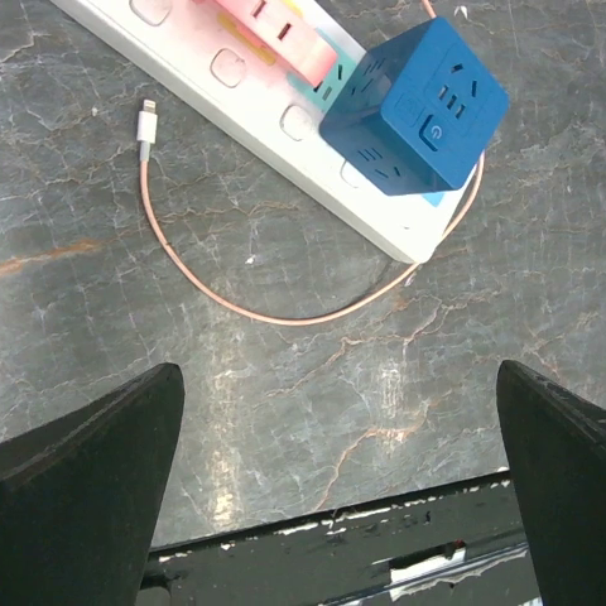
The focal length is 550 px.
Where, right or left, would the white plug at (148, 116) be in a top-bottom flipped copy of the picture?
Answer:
left
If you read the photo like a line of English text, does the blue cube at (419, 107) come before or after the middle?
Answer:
after
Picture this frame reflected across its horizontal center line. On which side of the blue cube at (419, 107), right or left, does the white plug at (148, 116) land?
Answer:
left
